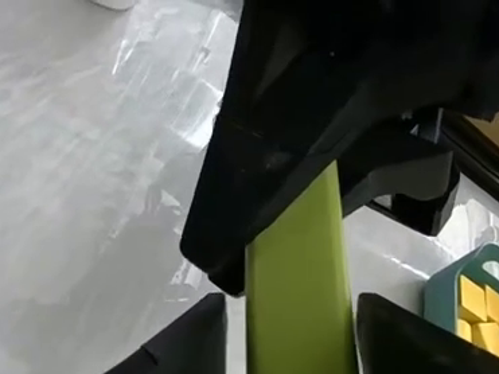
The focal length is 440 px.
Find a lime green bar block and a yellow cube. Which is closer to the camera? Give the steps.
Lime green bar block: at (303, 363), depth ~ 9.3 cm
Yellow cube: at (470, 291), depth ~ 34.9 cm
Compare the depths: 9.3 < 34.9
Closer: lime green bar block
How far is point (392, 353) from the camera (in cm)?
8.3
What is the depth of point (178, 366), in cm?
6.8
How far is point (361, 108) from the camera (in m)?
0.101
